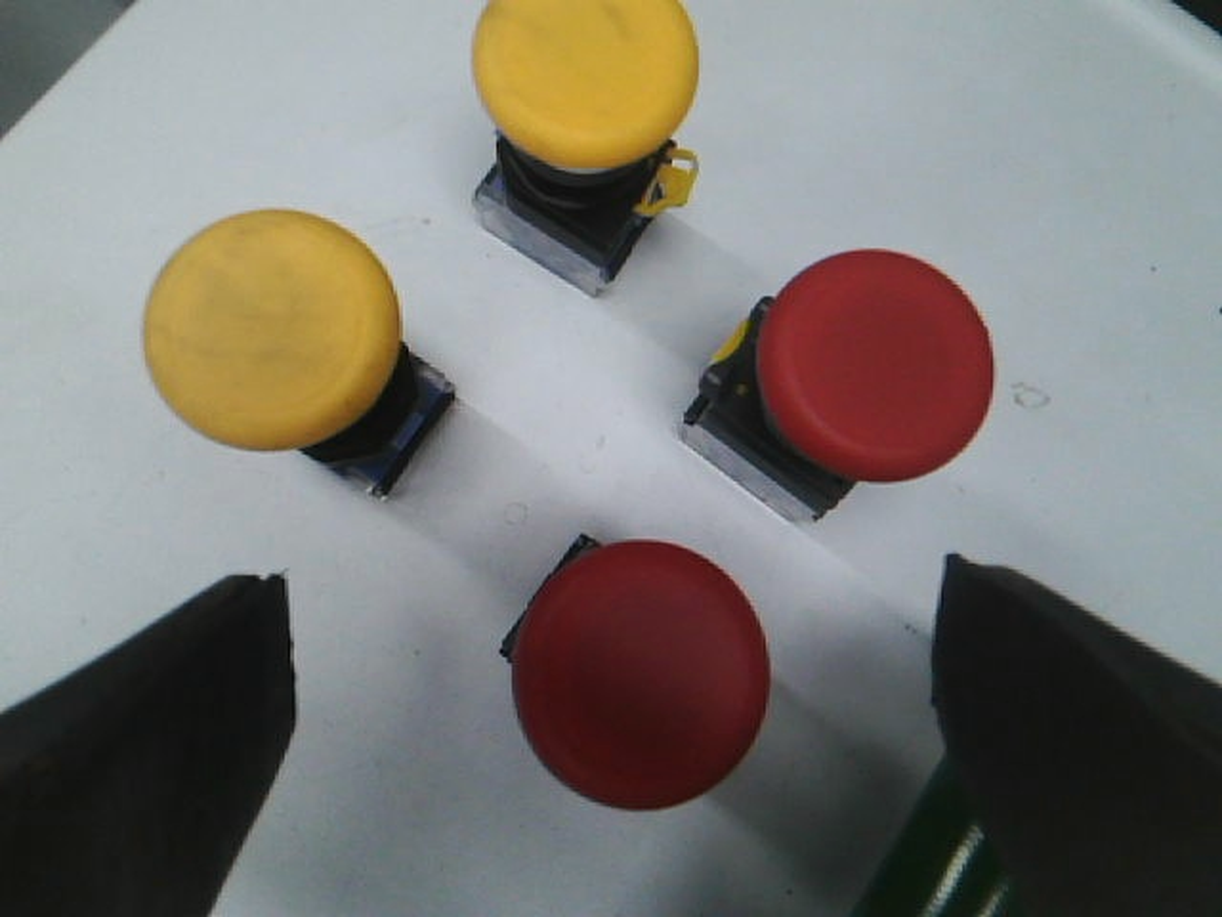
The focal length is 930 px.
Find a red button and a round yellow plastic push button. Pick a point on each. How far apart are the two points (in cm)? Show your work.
Red button: pixel (638, 654), depth ≈ 13.8 cm
Round yellow plastic push button: pixel (273, 333), depth ≈ 14.2 cm
Offset across the image ≈ 7.3 cm
Depth offset = 14.2 - 13.8 = 0.4 cm
Straight-line distance = √(offset across the image² + depth offset²) = √(7.3² + 0.4²) = 7.3 cm
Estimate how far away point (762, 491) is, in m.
0.210
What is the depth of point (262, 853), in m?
0.197
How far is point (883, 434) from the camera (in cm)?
14.7
